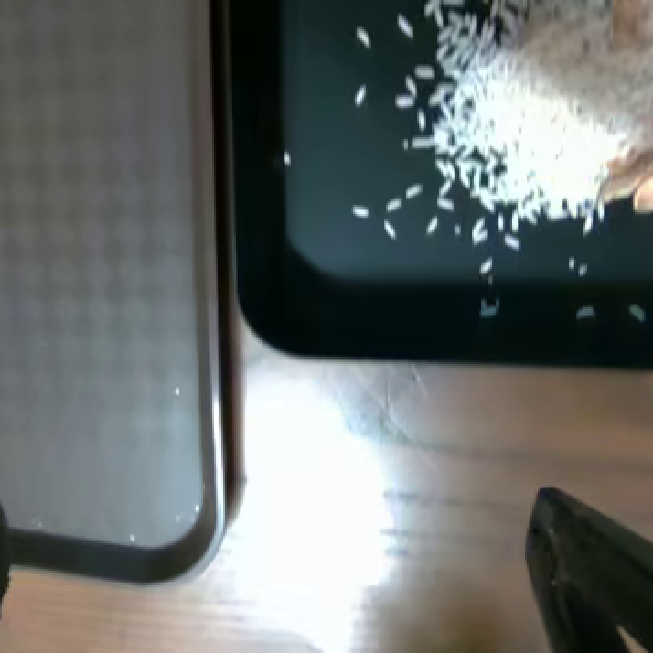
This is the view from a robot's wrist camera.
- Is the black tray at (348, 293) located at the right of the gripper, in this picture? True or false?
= true
